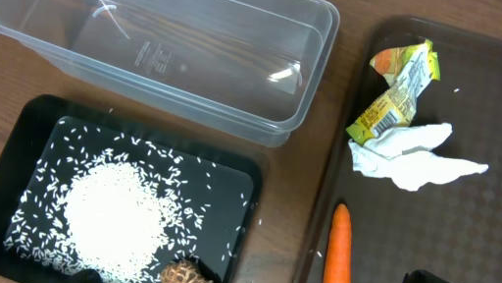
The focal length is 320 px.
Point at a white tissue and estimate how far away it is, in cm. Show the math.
Position in the image: (395, 157)
Endpoints: (411, 127), (424, 182)
Apparent span = √((424 − 411)² + (182 − 127)²) = 57 px
True span ≈ 5.9 cm
Distance from the camera = focal length × true span ÷ apparent span = 320 × 5.9 ÷ 57 = 33.1 cm
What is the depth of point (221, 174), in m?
0.359
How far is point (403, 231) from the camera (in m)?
0.341
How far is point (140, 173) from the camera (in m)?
0.362
